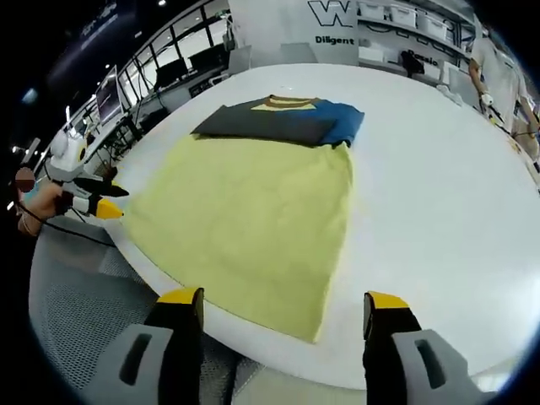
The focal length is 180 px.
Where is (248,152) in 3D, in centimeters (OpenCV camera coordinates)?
(-4.9, -9.3, 26.5)

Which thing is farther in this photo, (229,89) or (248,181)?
(229,89)

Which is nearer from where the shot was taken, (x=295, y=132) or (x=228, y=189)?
(x=228, y=189)

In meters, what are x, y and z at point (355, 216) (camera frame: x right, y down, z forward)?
(0.078, 0.005, 0.172)

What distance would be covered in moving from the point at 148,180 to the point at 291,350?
37.6cm

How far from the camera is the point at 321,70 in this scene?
60.4cm

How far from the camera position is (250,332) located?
0.12 m

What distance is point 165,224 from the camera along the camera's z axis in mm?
209

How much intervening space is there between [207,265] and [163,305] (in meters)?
0.10

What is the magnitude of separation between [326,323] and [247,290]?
0.07 m

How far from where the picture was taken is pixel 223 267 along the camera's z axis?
16.3 centimetres

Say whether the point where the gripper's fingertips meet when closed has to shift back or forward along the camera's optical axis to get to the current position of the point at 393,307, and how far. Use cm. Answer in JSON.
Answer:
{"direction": "back", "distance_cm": 5.5}

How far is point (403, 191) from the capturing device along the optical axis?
0.18m

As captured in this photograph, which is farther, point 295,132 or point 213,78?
point 213,78

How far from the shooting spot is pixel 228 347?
11.7 centimetres

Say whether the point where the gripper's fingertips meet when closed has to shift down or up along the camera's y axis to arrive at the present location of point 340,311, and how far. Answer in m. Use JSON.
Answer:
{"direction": "down", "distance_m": 0.027}

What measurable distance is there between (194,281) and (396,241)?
0.21 m

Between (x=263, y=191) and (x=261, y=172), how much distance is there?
0.03 metres

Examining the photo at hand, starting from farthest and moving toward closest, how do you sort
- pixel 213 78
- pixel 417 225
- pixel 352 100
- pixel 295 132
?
1. pixel 213 78
2. pixel 352 100
3. pixel 295 132
4. pixel 417 225

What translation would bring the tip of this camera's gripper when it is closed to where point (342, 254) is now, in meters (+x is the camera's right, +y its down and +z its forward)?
(0.046, -0.016, 0.024)

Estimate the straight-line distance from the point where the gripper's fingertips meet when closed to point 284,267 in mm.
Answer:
28

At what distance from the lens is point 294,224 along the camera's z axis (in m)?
0.18

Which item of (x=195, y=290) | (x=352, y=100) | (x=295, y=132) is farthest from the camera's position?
(x=352, y=100)

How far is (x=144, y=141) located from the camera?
1.499 ft

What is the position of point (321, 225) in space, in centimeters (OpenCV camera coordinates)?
(4.1, 1.4, 17.2)

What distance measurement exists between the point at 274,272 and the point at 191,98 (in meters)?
2.34

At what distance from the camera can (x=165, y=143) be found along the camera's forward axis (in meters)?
0.37
